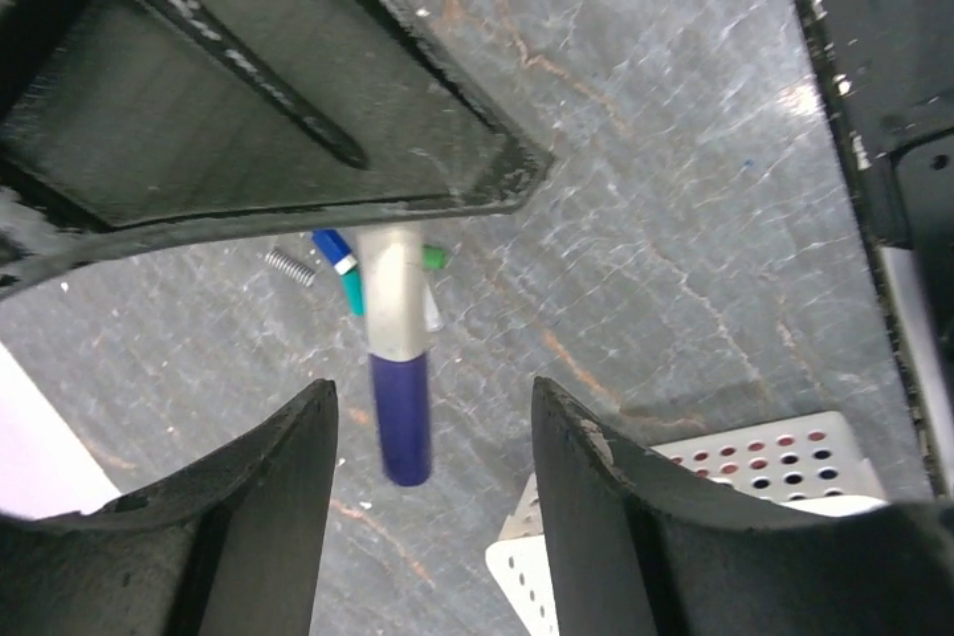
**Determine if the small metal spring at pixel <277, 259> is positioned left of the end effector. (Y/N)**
Y.

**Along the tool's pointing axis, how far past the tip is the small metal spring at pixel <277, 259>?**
202 mm.

